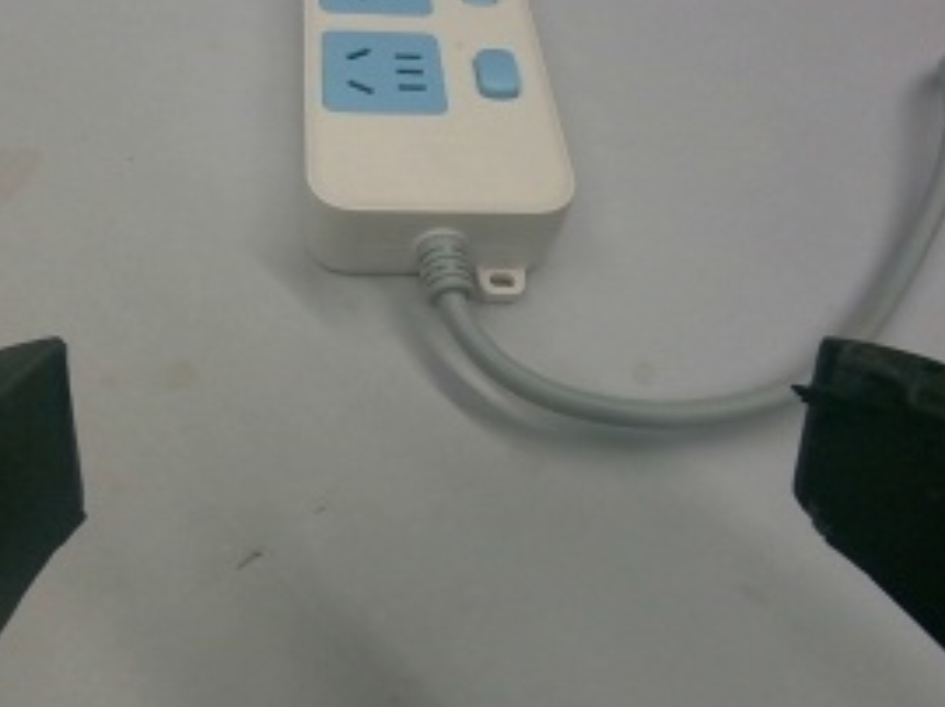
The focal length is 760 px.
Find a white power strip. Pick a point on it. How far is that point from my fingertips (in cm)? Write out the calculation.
Where the fingertips would meet: at (429, 362), depth ~ 11.2 cm
White power strip: at (435, 148), depth ~ 20.1 cm
Ahead = object depth - fingertip depth = 20.1 - 11.2 = 8.9 cm
Right of the fingertips ~ 0.9 cm
Down from the fingertips ~ -5.1 cm
Distance = sqrt(ahead**2 + right**2 + down**2) = sqrt(8.9**2 + 0.9**2 + (-5.1)**2) = 10.3 cm
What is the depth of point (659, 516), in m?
0.182
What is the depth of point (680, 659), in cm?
16.5
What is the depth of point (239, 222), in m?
0.219
